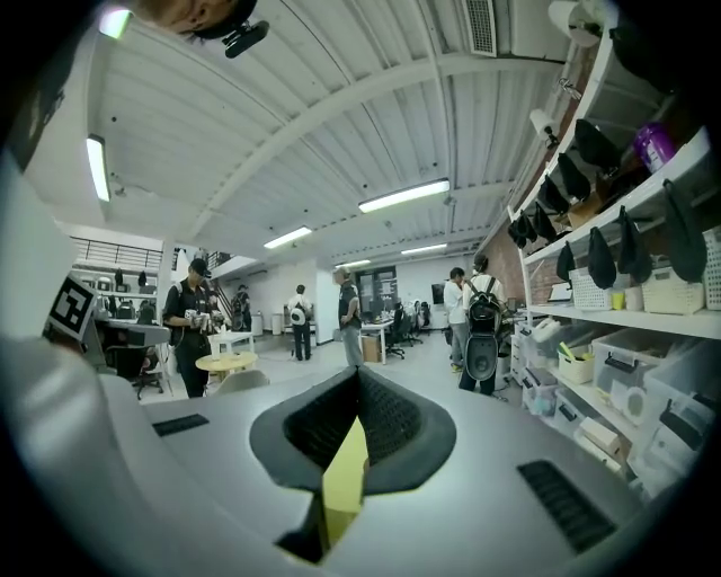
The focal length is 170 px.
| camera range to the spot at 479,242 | 4.3 m. |
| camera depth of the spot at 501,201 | 2.4 m. |
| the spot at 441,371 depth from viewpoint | 2.4 m. |
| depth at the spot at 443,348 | 3.5 m. |
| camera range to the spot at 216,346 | 1.2 m. |
